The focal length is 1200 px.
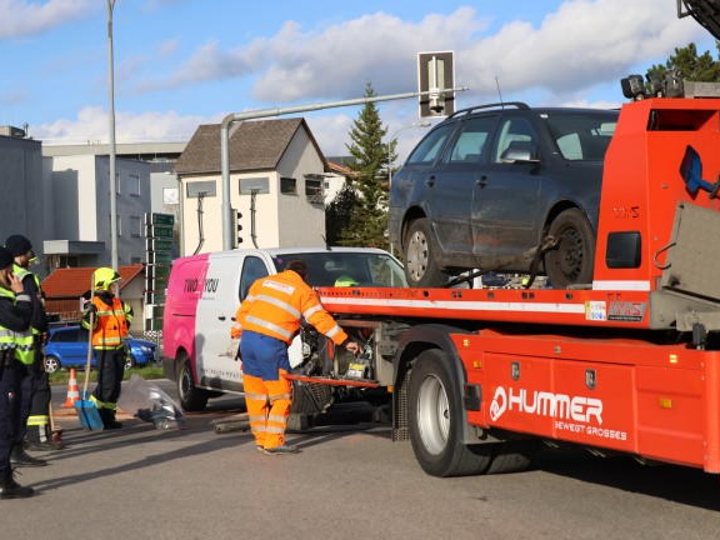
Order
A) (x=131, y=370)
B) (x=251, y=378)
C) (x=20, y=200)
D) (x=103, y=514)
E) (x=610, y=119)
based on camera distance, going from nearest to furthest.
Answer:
1. (x=103, y=514)
2. (x=610, y=119)
3. (x=251, y=378)
4. (x=131, y=370)
5. (x=20, y=200)

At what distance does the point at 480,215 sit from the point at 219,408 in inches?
314

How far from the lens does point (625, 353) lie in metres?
7.01

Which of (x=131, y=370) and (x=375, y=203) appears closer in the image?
(x=131, y=370)

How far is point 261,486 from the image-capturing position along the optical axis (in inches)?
348

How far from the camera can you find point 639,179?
689 centimetres

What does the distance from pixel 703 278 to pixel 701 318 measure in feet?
0.98

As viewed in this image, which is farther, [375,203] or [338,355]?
[375,203]

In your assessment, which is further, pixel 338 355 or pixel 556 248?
pixel 338 355

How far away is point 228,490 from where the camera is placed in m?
8.72

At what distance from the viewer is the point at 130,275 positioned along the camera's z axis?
5951 centimetres

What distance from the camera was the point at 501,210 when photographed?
30.2 feet

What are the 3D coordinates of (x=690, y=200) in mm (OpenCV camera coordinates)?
(1889, -396, 6836)

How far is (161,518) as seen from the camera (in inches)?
302

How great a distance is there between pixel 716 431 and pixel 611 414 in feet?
2.92

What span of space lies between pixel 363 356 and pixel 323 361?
3.53ft

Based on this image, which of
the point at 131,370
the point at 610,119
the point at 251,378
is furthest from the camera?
the point at 131,370

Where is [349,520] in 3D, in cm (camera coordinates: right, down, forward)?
(-7, 156, 748)

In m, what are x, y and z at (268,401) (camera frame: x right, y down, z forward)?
(-0.85, 1.22, 11.11)

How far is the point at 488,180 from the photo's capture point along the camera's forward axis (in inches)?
371

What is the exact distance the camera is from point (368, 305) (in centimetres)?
1054

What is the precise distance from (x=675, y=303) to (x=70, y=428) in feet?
28.7

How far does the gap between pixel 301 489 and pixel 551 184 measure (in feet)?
9.32
